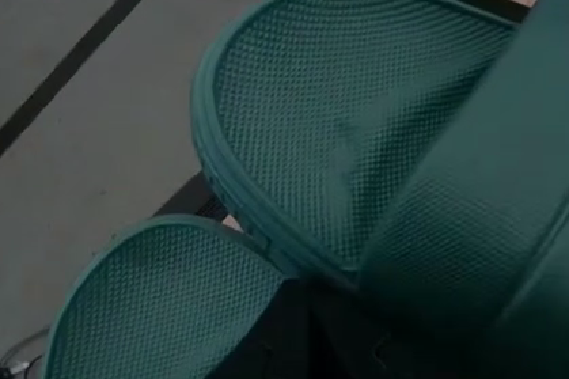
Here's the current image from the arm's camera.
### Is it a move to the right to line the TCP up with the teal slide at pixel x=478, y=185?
Yep.

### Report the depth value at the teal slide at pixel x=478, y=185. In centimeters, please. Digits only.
9.8

